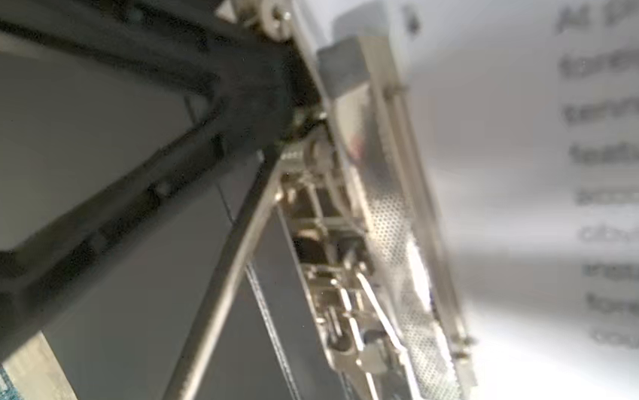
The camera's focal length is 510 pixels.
Operator: Say the depth of the spot at pixel (412, 62). (Unit: meters) Just the number.
Robot: 0.095
Operator: The metal spine clip at pixel (379, 206) — depth (meters)? Just the number. It may not be in the frame, in which case answer N/A.
Robot: 0.108
Operator: Between the spot at pixel (57, 14) and the spot at pixel (296, 317), which is nearer the lens?
Robot: spot at pixel (57, 14)
